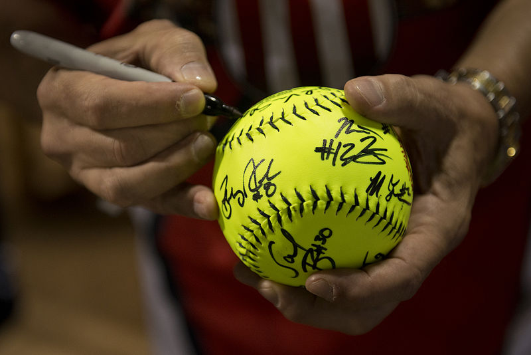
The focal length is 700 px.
sensor-to-wristwatch distance ... 37 cm
